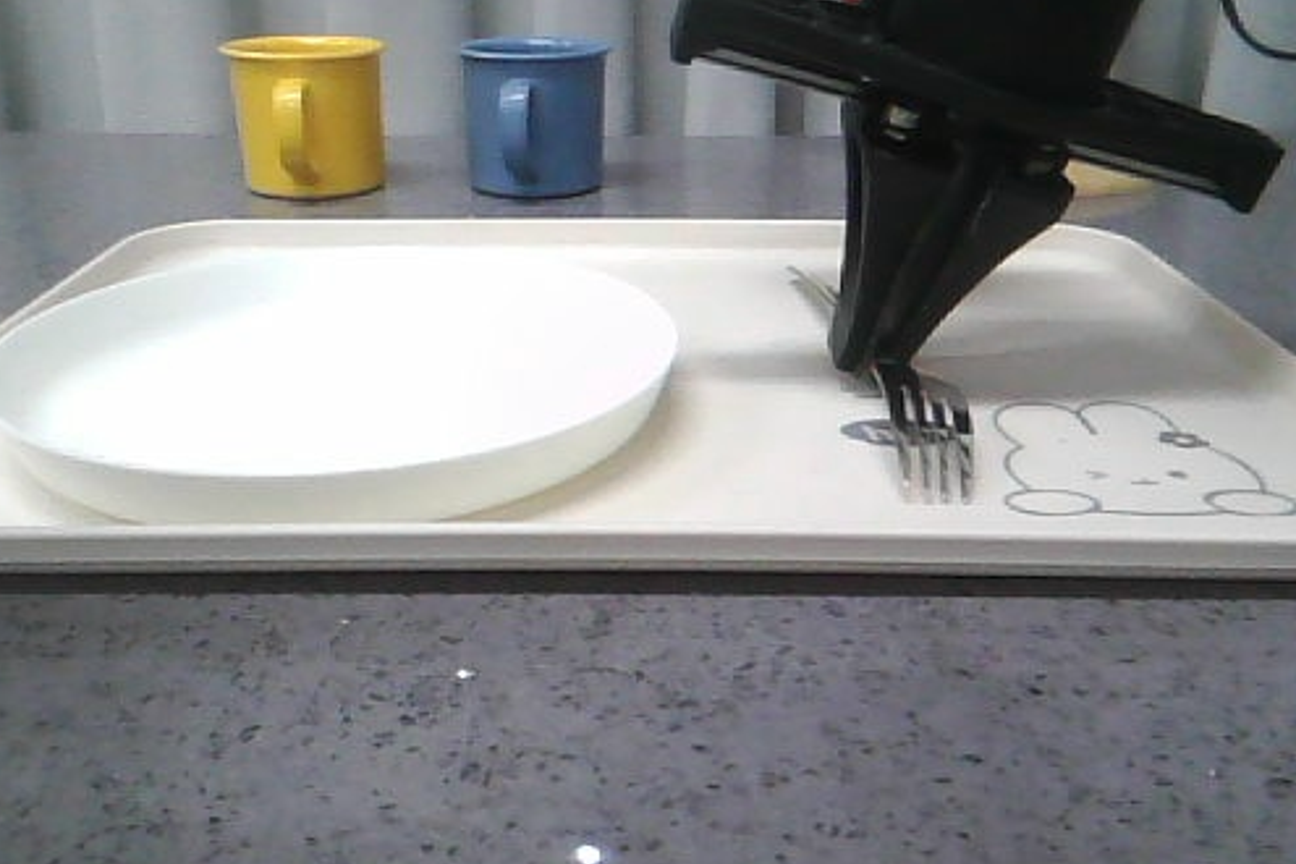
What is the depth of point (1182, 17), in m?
0.808
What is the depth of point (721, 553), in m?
0.267
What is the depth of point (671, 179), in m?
0.844
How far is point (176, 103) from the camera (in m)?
0.768
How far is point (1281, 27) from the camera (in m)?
0.756
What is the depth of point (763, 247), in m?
0.505
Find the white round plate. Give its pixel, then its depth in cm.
(113, 378), 38.1 cm
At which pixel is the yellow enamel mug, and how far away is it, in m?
(310, 108), 0.589 m
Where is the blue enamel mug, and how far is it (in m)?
(535, 106), 0.594 m
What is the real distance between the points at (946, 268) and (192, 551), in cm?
20.5
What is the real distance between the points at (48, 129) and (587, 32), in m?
0.367
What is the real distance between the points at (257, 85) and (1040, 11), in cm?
40.0
